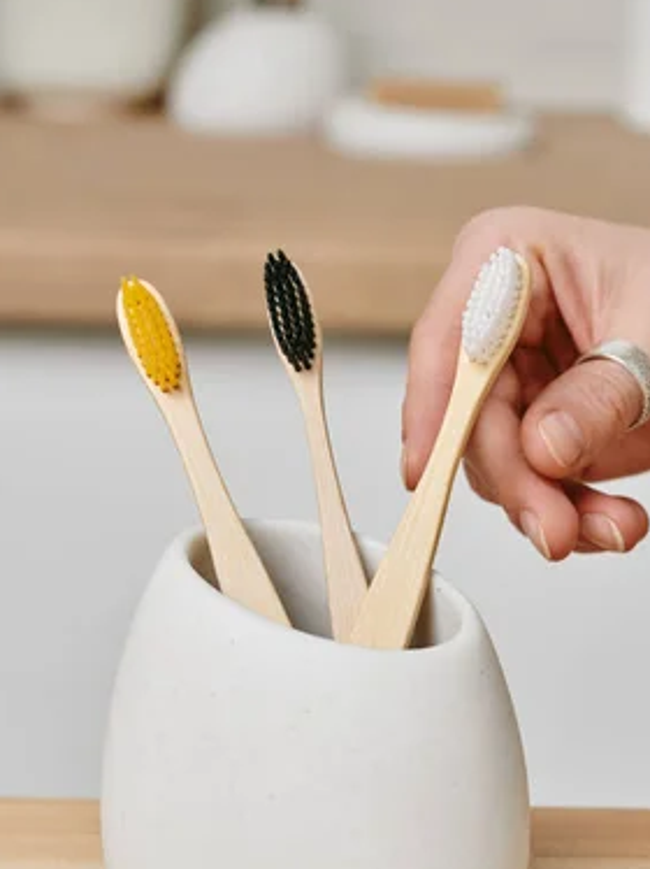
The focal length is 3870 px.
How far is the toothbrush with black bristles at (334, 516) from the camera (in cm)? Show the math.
Edges: (274, 253), (351, 638)
Physical size: about 11.9 cm
Apparent size = sqrt((351 - 274)^2 + (638 - 253)^2) = 393 px
Depth = focal length * physical size / apparent size = 3870 * 11.9 / 393 = 117.2 cm
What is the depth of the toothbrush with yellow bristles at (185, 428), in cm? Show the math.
Edges: (127, 278), (259, 615)
Physical size: about 10.9 cm
Apparent size = sqrt((259 - 127)^2 + (615 - 278)^2) = 362 px
Depth = focal length * physical size / apparent size = 3870 * 10.9 / 362 = 116.5 cm
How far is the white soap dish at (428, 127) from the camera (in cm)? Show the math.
Edges: (324, 122), (530, 139)
Physical size: about 10.5 cm
Apparent size = sqrt((530 - 324)^2 + (139 - 122)^2) = 207 px
Depth = focal length * physical size / apparent size = 3870 * 10.5 / 207 = 196.3 cm
